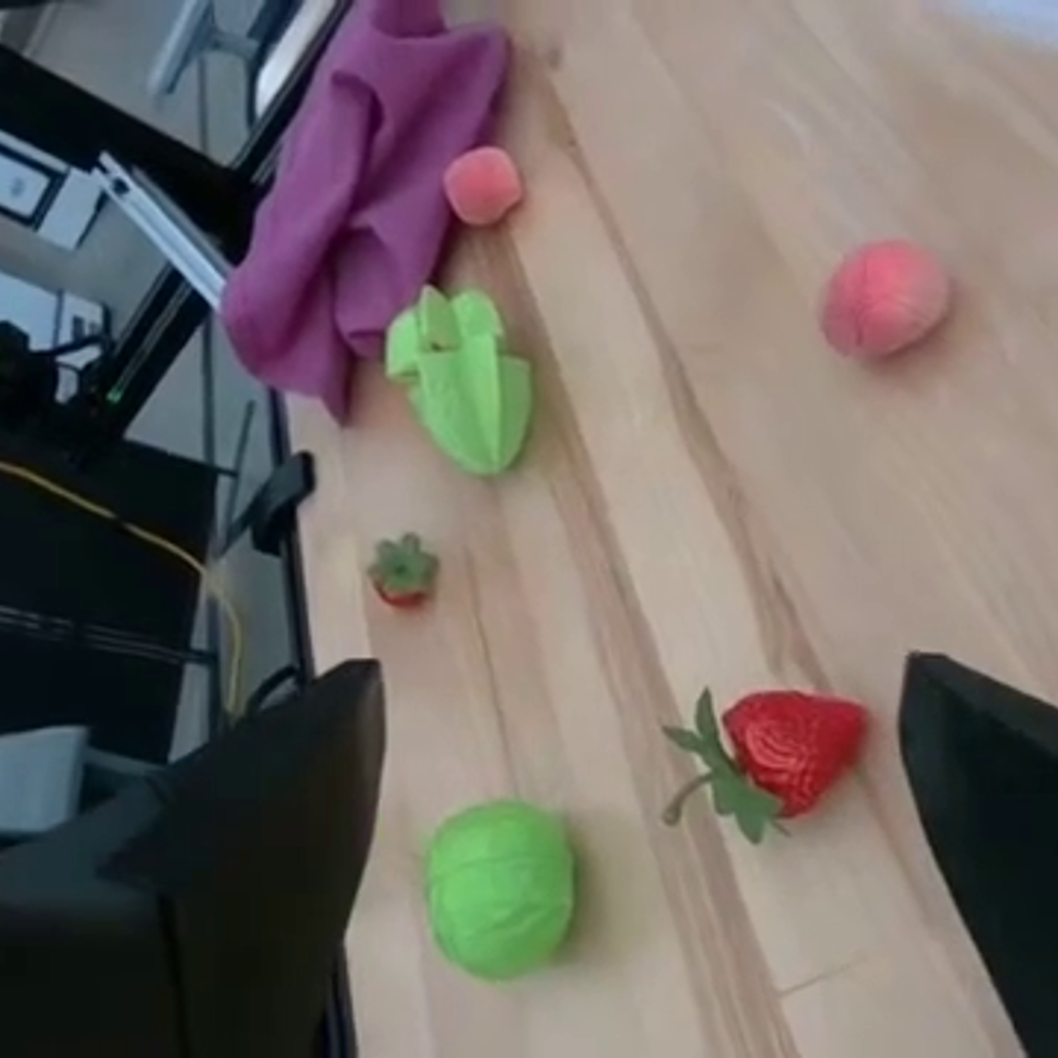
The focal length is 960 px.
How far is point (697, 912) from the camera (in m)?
0.262
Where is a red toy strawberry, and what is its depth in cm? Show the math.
Pixel: (794, 733)
Opposite edges: (767, 692), (767, 824)
Size in the image = 824 − 692 = 132 px
Real size ≈ 3.1 cm
Depth = focal length × real size / size in the image = 960 × 3.1 / 132 = 22.5 cm
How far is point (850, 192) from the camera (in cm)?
28.8
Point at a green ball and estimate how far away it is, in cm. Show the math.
Pixel: (501, 862)
Opposite edges: (501, 803), (501, 980)
Size in the image = 980 − 803 = 177 px
Real size ≈ 4.9 cm
Depth = focal length × real size / size in the image = 960 × 4.9 / 177 = 26.6 cm
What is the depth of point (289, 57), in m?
0.653
